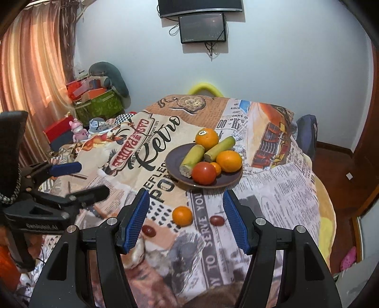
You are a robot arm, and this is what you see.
### quick check: the red tomato at (203, 173) or the dark purple-brown plate at (175, 163) closer to cam?
The red tomato

### Which is farther out, the cloth at (280, 189) or pixel (69, 107)?
Pixel (69, 107)

### How much distance separates the camera from pixel (151, 120)?
57.8 cm

### The small mandarin at (216, 167) or pixel (270, 58), farther from camera?
Pixel (270, 58)

### How far from the camera would you say pixel (164, 58) is?
119.2 cm

